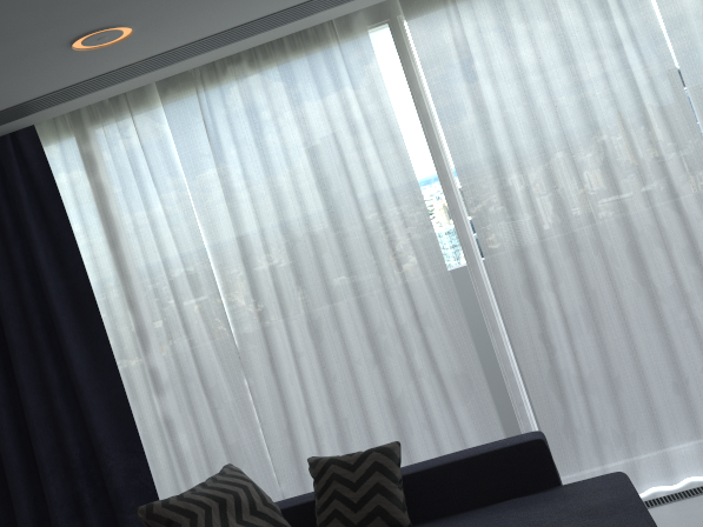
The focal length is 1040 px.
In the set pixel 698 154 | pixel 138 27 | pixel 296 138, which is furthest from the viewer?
pixel 296 138

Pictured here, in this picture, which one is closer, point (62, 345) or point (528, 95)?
point (528, 95)

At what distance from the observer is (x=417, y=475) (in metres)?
4.45

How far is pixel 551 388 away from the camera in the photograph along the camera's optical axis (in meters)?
4.96

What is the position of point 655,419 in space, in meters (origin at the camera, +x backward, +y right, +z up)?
(-4.89, 1.38, -0.70)

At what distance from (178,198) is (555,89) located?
191 cm

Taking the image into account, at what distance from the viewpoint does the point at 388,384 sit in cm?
506

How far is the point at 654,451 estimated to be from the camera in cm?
493

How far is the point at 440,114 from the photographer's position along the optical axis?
16.3 feet

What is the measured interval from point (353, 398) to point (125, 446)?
1168 millimetres

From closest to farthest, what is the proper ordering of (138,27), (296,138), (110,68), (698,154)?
(138,27) → (110,68) → (698,154) → (296,138)

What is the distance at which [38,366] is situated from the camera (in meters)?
5.24

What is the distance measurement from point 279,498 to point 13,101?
2.29 m

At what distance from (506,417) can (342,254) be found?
3.66 feet

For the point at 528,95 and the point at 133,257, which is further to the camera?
the point at 133,257

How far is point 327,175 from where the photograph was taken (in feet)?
16.7

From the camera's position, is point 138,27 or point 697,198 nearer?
point 138,27

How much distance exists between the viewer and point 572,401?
4969 mm

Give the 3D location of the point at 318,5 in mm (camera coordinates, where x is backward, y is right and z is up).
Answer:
(-4566, -146, 1153)

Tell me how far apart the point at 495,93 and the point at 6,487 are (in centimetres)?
315

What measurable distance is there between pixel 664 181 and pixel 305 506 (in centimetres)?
217

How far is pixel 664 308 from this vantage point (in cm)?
488

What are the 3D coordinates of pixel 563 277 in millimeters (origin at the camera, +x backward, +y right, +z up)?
(-4972, 992, -59)
